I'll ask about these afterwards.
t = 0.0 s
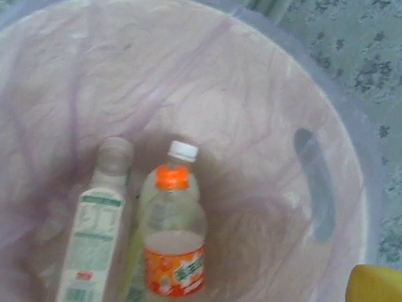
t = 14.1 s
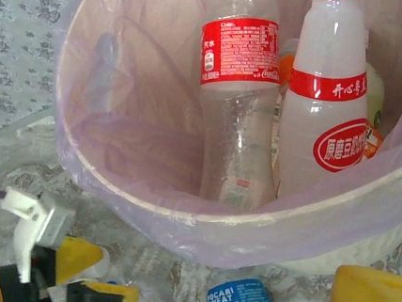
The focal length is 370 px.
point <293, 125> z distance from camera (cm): 24.9
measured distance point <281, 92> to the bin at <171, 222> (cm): 15.5
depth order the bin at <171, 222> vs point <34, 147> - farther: point <34, 147>
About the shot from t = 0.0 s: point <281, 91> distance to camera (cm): 29.4
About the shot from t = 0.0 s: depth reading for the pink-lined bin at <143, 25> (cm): 27.8
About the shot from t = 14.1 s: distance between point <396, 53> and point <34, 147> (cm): 60.2
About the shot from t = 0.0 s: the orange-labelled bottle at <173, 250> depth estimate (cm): 32.5
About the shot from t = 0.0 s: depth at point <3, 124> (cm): 24.5
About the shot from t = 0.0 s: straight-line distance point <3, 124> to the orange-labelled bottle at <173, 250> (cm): 17.6
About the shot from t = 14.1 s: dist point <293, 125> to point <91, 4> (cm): 17.0
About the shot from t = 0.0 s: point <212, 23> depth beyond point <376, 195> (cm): 4.5
